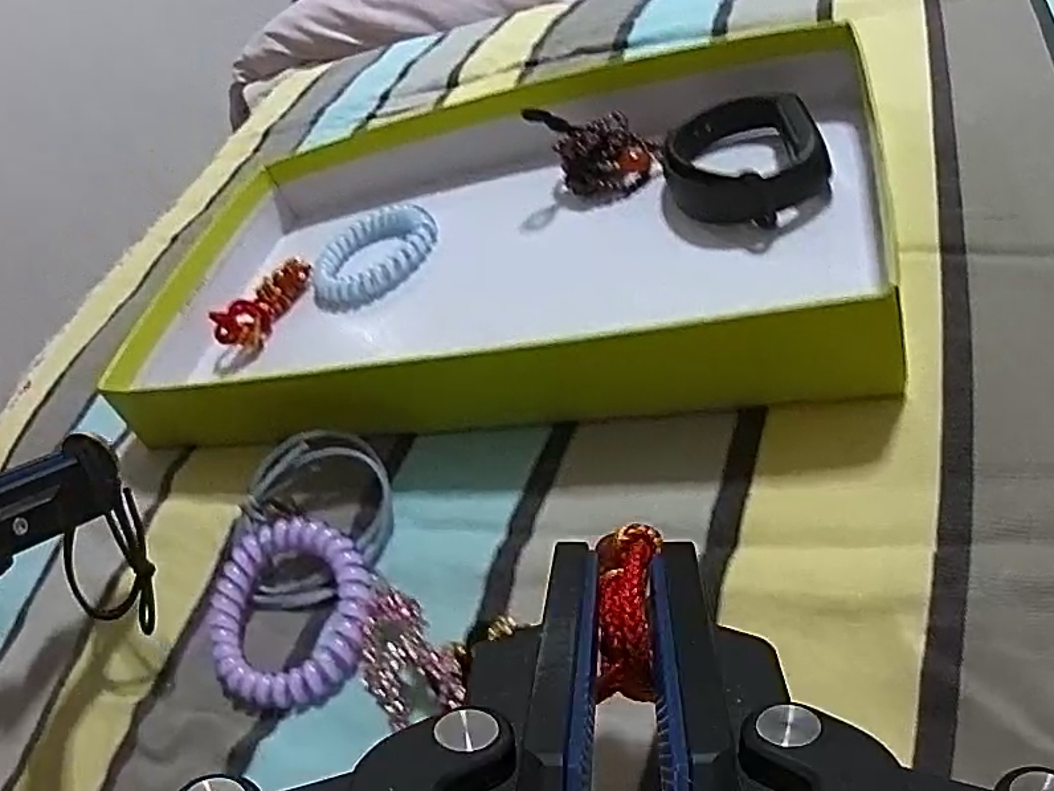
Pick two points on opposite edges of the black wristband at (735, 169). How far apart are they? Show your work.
Physical size ≈ 5.1 cm
Edge pixels: (673, 192), (821, 138)
Size in the image = sqrt((821 - 673)^2 + (192 - 138)^2) = 158 px
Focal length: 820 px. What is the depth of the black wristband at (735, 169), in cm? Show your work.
Depth = focal length * physical size / size in the image = 820 * 5.1 / 158 = 26.5 cm
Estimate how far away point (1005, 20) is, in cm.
30.4
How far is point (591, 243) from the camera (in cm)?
27.5
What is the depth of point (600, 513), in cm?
19.9
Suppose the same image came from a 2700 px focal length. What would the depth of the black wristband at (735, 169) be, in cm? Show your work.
Depth = focal length * physical size / size in the image = 2700 * 5.1 / 158 = 87.2 cm
